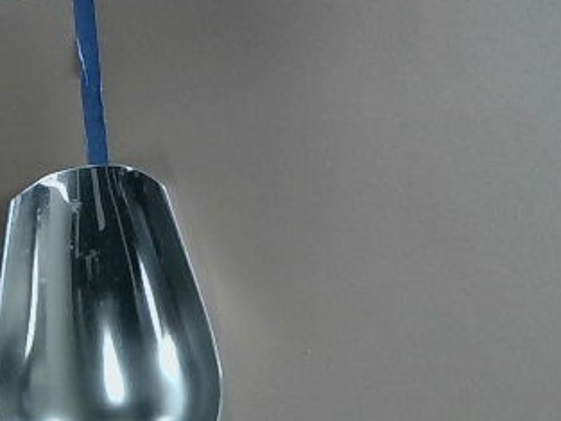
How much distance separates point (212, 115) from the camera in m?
0.384

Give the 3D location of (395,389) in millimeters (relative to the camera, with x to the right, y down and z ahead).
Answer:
(52, 82, 397)

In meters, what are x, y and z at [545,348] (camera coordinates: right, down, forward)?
(0.121, 0.063, 0.401)

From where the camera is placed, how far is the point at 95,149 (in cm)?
38.1

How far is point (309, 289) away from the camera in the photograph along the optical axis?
1.285 ft

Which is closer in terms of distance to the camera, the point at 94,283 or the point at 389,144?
the point at 94,283

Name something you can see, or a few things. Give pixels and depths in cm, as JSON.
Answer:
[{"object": "metal scoop", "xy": [104, 366], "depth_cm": 35.7}]

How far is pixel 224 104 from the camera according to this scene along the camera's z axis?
385 millimetres

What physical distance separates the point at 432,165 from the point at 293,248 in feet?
0.247

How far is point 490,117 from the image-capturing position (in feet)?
1.294

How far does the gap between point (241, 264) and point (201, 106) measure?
0.249ft

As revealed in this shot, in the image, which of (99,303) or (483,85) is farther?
(483,85)

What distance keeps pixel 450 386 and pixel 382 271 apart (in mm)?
61

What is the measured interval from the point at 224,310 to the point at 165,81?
0.363 ft

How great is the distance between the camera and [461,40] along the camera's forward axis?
39.2cm

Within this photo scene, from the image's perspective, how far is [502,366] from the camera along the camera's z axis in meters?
0.400

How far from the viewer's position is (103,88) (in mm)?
380
